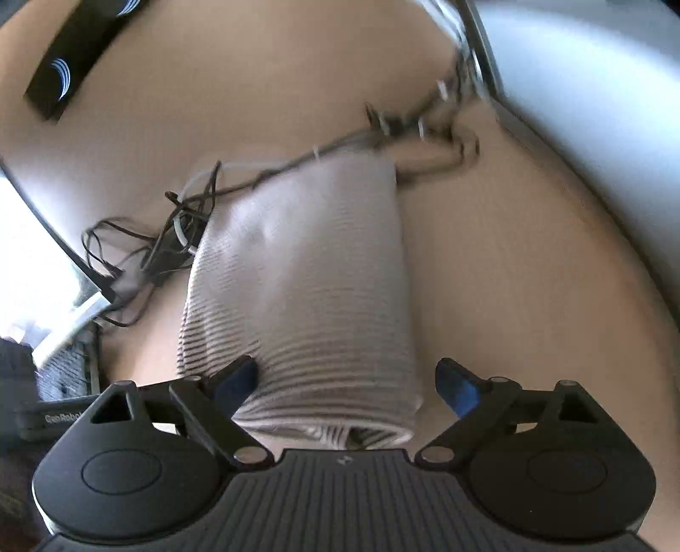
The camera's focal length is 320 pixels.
Out of the spot at (300, 483) and the spot at (304, 122), which is closer in?
1. the spot at (304, 122)
2. the spot at (300, 483)
=> 2
Out of the spot at (220, 522) and the spot at (548, 209), which is closer in?
1. the spot at (548, 209)
2. the spot at (220, 522)
=> 2
Out of the spot at (504, 296) and the spot at (430, 75), which is closer in?
1. the spot at (504, 296)
2. the spot at (430, 75)
=> 1
Along the viewing direction, how far away is the spot at (461, 132)?
1. 28 mm
2. 121 mm
3. 253 mm
4. 58 mm
=> 3
What's the length of the vector from the spot at (430, 75) to the spot at (461, 132)?
1. 86 mm
2. 138 mm
3. 53 mm
=> 1
need distance the spot at (548, 209) to the spot at (300, 483)
1. 101 mm
2. 203 mm
3. 287 mm
4. 143 mm
=> 2
